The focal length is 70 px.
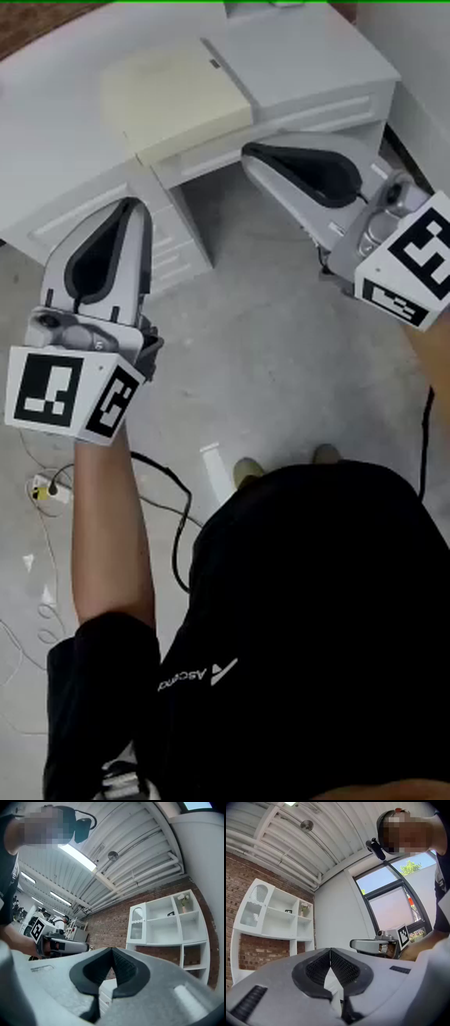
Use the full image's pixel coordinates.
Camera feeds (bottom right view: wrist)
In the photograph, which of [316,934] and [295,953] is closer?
[295,953]

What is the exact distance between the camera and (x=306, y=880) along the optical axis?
4.447ft

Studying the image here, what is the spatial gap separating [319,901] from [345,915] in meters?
0.87

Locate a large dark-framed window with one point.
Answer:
[388,896]

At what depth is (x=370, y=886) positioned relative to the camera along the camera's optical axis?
1.41 m

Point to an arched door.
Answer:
(255, 906)

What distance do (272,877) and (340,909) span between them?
159.9cm

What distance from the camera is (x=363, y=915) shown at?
1.01 meters

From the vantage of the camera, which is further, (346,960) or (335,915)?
(335,915)

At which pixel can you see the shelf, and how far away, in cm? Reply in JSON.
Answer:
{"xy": [273, 916], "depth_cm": 72.7}

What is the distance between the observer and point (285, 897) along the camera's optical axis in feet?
2.91

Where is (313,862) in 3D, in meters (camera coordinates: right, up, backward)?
(-0.594, 1.317, -1.362)

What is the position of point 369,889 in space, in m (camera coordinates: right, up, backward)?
(0.722, 0.560, -1.420)

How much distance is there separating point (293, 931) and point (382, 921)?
1.48m

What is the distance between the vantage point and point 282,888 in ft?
3.52

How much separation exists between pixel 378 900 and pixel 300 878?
182.8 centimetres

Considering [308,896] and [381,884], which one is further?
[308,896]

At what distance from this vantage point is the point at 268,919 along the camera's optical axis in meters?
0.65

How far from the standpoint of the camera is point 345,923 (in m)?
1.16

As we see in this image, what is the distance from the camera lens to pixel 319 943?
4.322 feet

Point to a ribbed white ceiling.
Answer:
(290, 841)
